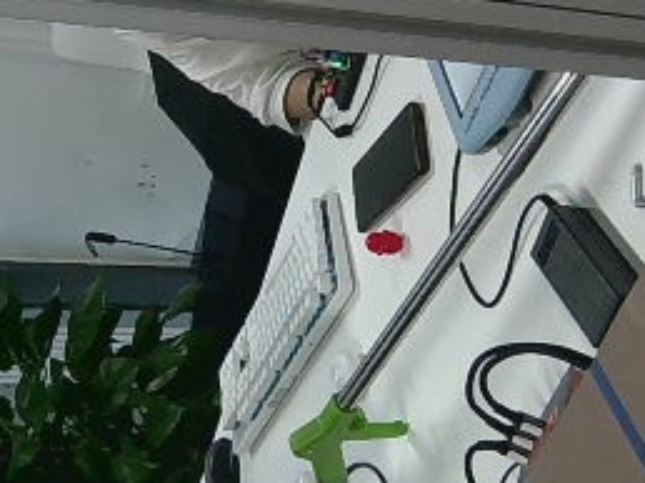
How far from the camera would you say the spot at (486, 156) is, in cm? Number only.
96.1
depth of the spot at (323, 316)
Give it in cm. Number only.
124.2
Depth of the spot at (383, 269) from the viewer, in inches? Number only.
45.0
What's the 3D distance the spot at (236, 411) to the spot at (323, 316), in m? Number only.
0.327
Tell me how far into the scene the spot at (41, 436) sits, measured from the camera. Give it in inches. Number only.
111.3
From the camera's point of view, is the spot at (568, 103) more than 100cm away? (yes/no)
no
